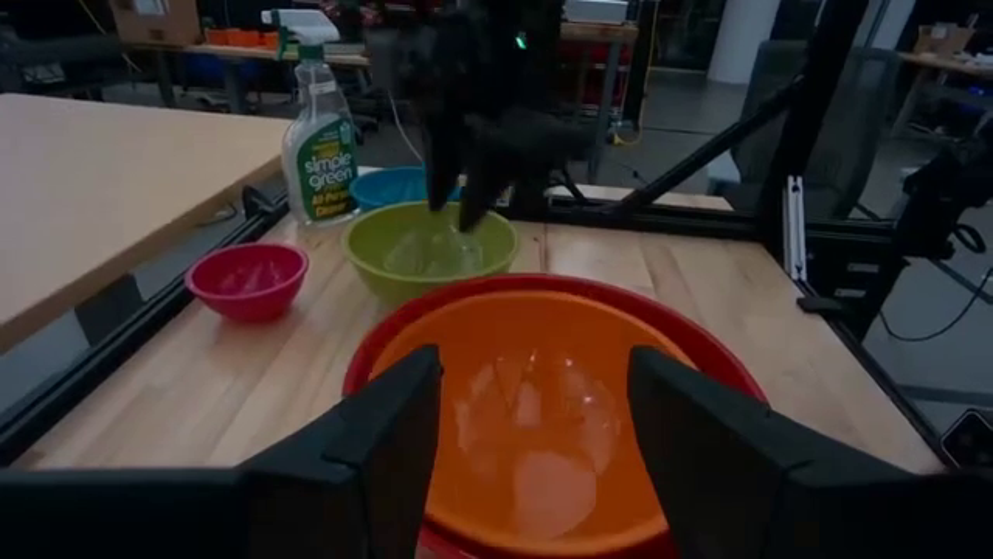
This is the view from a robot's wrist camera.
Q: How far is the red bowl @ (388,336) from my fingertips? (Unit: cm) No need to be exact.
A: I'd put it at 25 centimetres.
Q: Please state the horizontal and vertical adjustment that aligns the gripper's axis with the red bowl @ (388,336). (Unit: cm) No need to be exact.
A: You'd move 9 centimetres to the left and 9 centimetres down.
